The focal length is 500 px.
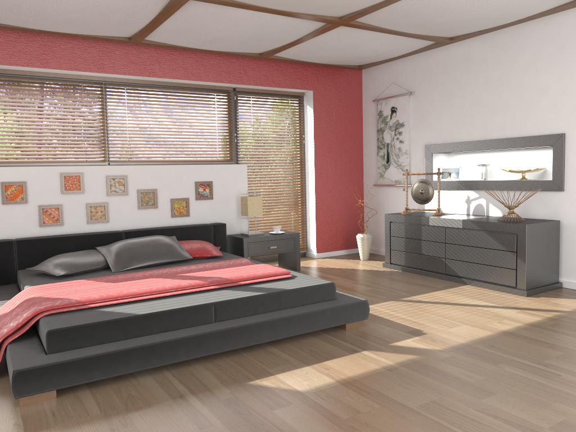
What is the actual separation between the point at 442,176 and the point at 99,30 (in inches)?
150

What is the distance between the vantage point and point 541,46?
14.8 ft

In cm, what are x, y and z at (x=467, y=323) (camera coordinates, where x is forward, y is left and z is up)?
(350, -126, -75)

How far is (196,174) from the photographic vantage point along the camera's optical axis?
5.33 meters

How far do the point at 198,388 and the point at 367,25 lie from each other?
3385 millimetres

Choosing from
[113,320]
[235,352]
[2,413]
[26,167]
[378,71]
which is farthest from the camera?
[378,71]

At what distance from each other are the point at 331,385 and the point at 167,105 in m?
3.85

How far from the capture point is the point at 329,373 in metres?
2.68

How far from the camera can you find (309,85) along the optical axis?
6155 mm

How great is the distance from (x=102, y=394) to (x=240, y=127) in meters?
3.91

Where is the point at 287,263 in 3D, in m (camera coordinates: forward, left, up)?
(5.71, 0.00, -0.54)

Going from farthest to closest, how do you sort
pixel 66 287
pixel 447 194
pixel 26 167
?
pixel 447 194 → pixel 26 167 → pixel 66 287

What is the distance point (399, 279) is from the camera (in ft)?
16.3

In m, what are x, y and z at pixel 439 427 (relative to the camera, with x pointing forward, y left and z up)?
(2.08, -0.63, -0.88)

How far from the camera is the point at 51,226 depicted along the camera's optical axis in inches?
181

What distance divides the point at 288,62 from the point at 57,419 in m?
4.75

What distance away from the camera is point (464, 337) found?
3.19m

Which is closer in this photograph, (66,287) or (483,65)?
(66,287)

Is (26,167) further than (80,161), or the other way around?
(80,161)

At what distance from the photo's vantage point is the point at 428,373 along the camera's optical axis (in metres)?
2.65

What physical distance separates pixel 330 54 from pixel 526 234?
2670 millimetres

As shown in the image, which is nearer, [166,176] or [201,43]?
[201,43]

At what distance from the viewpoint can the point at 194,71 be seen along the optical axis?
211 inches
